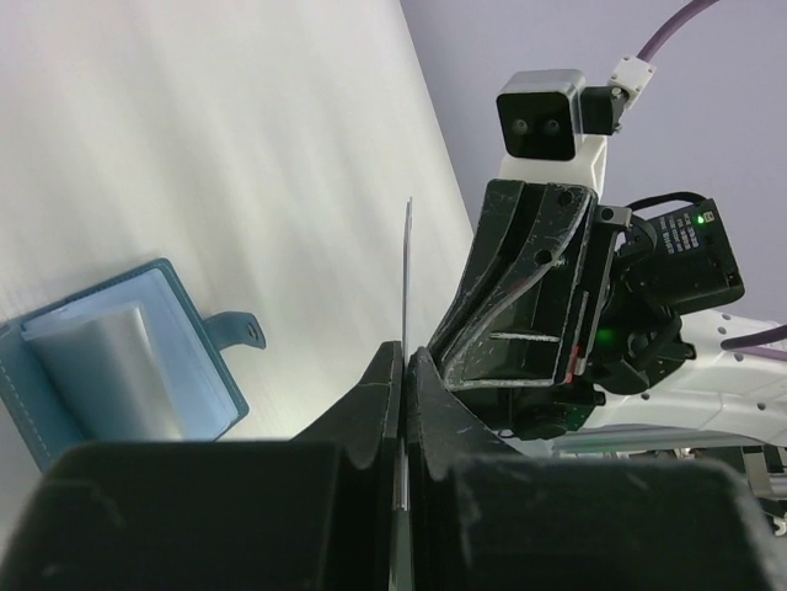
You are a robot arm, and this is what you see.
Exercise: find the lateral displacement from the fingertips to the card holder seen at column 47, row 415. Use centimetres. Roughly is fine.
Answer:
Left: 15 centimetres
